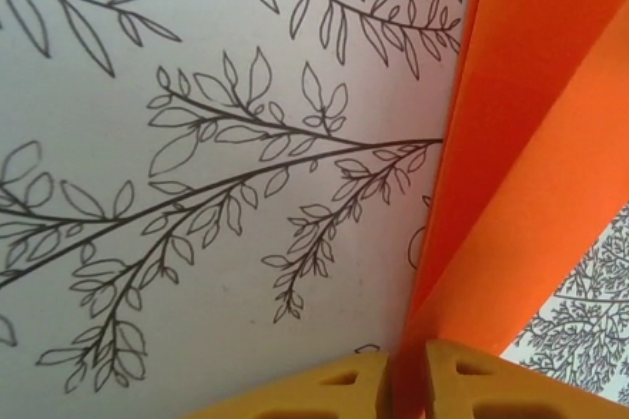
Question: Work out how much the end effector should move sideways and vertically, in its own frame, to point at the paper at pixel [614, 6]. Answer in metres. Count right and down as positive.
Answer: 0.032, -0.056

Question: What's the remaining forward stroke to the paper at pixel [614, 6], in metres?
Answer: 0.018

